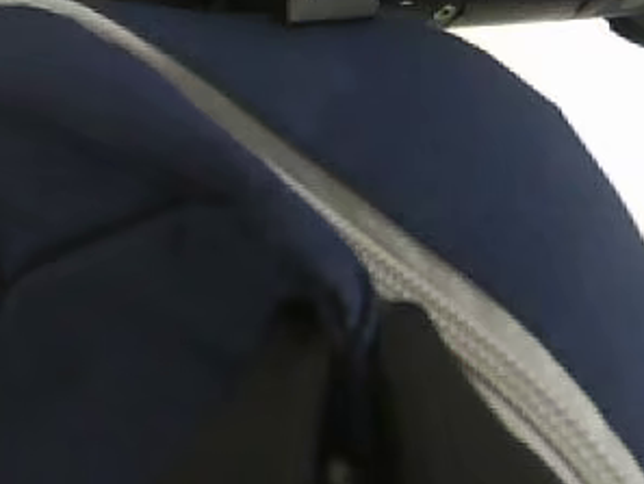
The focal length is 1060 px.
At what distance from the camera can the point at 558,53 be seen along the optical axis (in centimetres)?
61.7

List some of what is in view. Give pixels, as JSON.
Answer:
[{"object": "zipper", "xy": [508, 378]}]

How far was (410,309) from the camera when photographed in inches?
4.25

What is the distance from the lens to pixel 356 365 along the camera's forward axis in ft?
0.353

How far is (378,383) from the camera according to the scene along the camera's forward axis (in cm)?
9.9

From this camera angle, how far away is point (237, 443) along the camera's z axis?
8.6 cm
